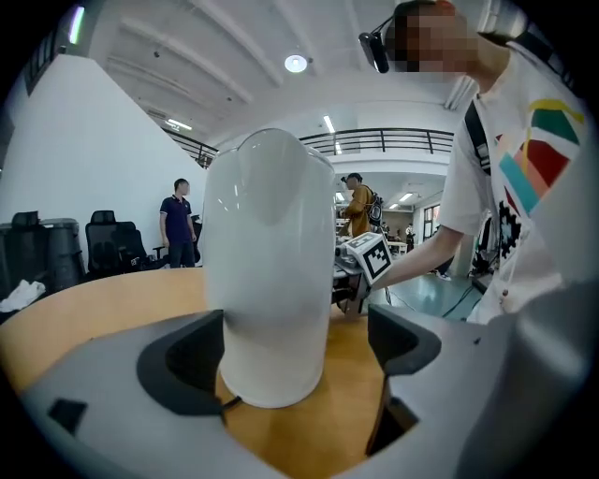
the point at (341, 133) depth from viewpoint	132 in
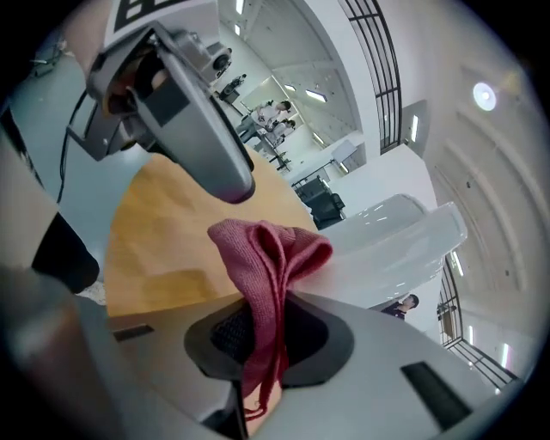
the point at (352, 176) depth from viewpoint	114 in
